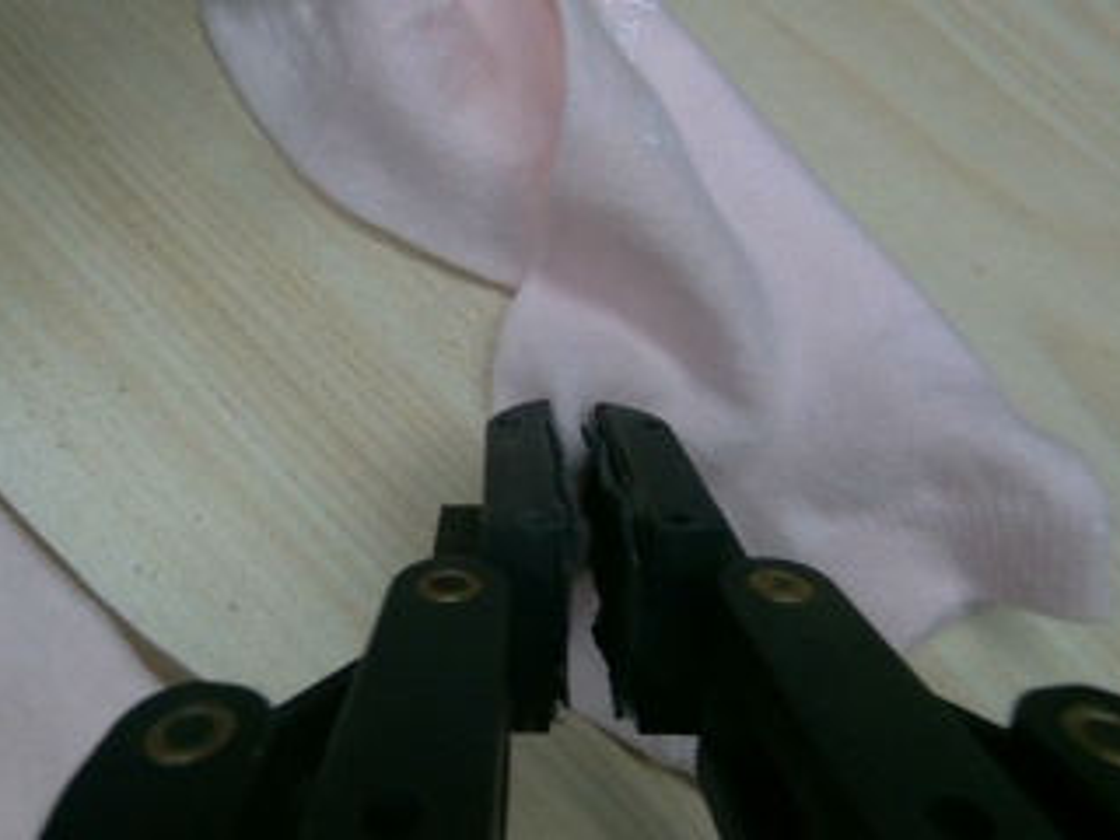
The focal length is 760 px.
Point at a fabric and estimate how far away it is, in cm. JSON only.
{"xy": [530, 131], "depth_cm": 11.6}
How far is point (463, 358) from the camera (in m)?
0.118
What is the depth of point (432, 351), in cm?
11.8
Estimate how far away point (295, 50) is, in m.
0.123
